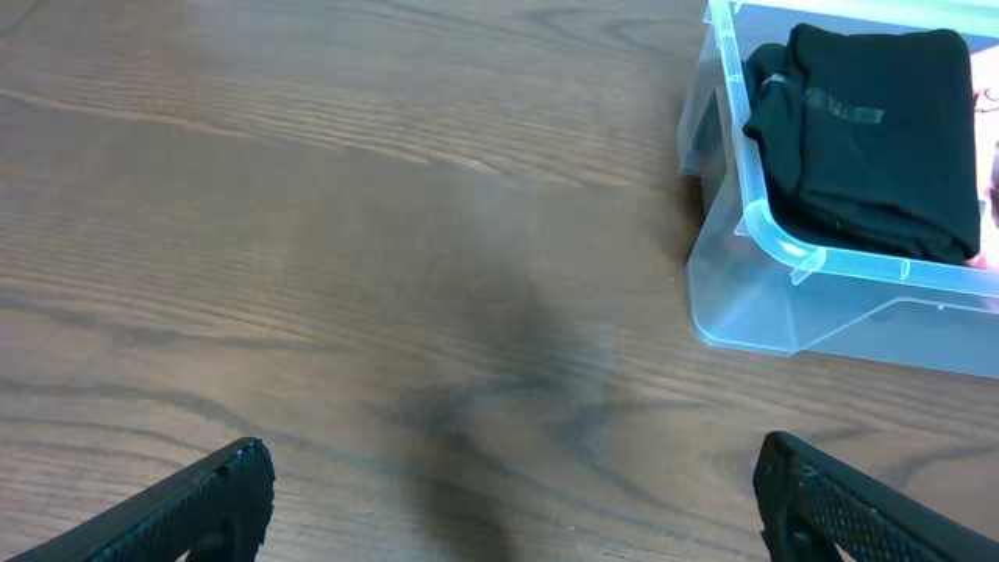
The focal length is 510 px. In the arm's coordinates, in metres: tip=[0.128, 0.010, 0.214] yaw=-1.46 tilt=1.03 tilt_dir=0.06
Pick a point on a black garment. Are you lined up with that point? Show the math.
Black garment: at (874, 133)
Where the gripper would land, going straight down: (470, 556)
Error right in the picture ≈ 0.222 m
Error up in the picture ≈ 0.207 m
Picture right, in the arm's axes = (cos(yaw), sin(yaw)) = (cos(-1.46), sin(-1.46)) = (0.111, -0.994)
Picture up, in the arm's axes = (-sin(yaw), cos(yaw)) = (0.994, 0.111)
Move = error right × picture right + error up × picture up = 0.222 × (0.111, -0.994) + 0.207 × (0.994, 0.111) = (0.230, -0.198) m
Goal = tip + move = (0.128, 0.010) + (0.230, -0.198) = (0.358, -0.188) m
Distance to move = √(0.230² + (-0.198)²) = 0.303 m
Lined up (within 0.02 m)? 0.303 ≥ 0.02, so no
